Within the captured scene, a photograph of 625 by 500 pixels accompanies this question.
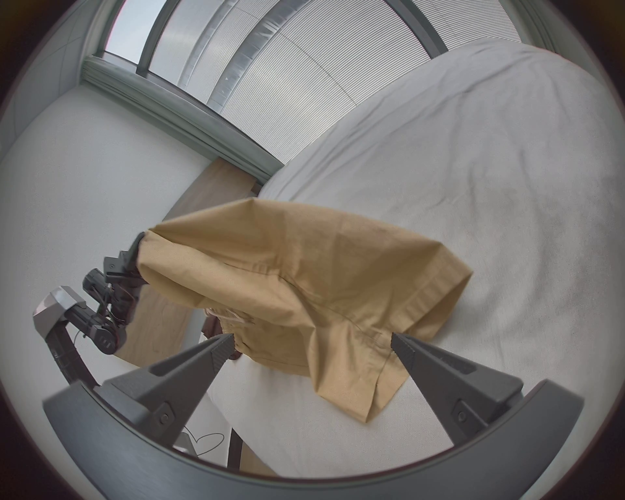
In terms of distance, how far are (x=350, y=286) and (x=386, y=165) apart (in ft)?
0.97

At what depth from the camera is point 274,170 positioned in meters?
1.28

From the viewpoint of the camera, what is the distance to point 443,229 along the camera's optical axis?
187 mm

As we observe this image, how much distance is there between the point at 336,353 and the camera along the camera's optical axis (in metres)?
0.19

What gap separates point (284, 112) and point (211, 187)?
2.467 feet

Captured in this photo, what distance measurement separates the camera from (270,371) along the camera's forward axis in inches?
11.61

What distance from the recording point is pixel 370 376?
6.66 inches

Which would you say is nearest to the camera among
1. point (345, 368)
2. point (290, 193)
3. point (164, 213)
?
point (345, 368)

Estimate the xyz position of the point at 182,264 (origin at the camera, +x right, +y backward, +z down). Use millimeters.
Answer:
(-166, -182, 18)

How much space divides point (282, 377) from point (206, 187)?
125.0 centimetres

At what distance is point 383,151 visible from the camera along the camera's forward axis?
36.5 centimetres

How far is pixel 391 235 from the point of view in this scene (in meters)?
0.15

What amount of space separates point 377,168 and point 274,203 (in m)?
0.28

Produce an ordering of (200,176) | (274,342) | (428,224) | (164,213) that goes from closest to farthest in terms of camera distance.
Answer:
(428,224), (274,342), (164,213), (200,176)

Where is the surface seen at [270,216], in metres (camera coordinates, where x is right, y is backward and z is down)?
(-0.054, -0.214, -0.044)

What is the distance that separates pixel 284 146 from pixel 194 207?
0.81 meters

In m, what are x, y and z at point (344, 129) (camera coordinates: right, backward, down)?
(0.151, -0.681, -0.568)

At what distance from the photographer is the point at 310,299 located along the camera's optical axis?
0.23m

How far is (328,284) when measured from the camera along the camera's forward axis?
0.20m

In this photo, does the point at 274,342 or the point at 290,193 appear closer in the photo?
the point at 274,342

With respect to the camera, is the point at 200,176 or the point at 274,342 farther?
the point at 200,176

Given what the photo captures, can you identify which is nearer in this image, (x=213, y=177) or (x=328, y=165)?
(x=328, y=165)

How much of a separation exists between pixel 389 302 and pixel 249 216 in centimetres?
21.1
